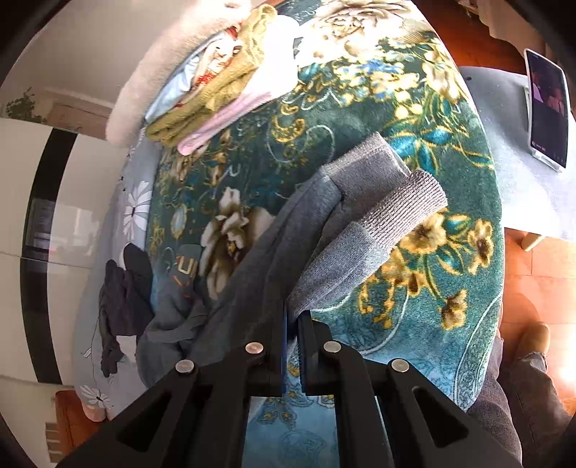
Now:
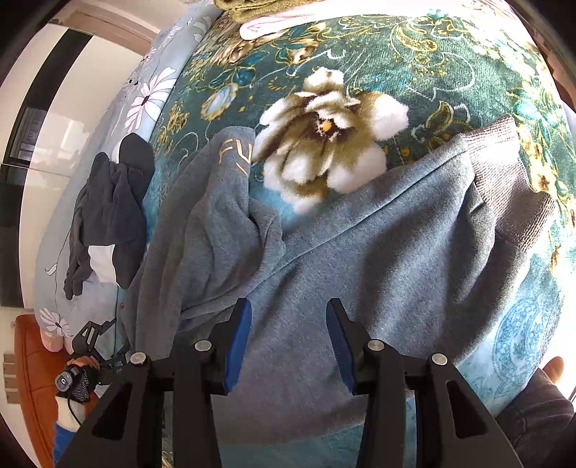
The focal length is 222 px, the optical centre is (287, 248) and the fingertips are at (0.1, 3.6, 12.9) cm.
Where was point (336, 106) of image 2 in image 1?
[236, 228]
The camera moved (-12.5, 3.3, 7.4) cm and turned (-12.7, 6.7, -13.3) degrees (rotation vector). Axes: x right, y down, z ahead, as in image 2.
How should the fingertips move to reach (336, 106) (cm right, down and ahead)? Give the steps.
Same point in image 1: (236, 228)
Lens distortion: too large to triangulate
Depth ~ 17.3 cm
Right of the camera ~ 4.5 cm
Down from the camera ~ -13.2 cm
From the fingertips = (right, down, depth) - fingertips = (4.5, -13.2, 17.3) - (0.1, 3.6, 12.9) = (4.4, -16.8, 4.4) cm
Would closing now pinch that exact spot? no
